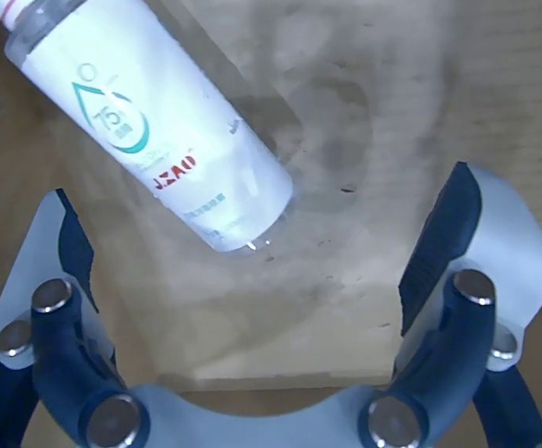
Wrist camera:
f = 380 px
measured depth of the white spray bottle at pixel <120, 108> (m) ... 0.102
the spot at <52, 401> z-depth (m) ... 0.072
nearer the camera, the spot at <287, 168> or the spot at <47, 79> ... spot at <47, 79>
the spot at <148, 81> camera distance (m) ... 0.102
lens-to-spot at <126, 155> distance (m) ... 0.112
the spot at <108, 244> z distance from camera (m) ... 0.192
sensor-to-spot at <402, 198> distance (m) ... 0.167
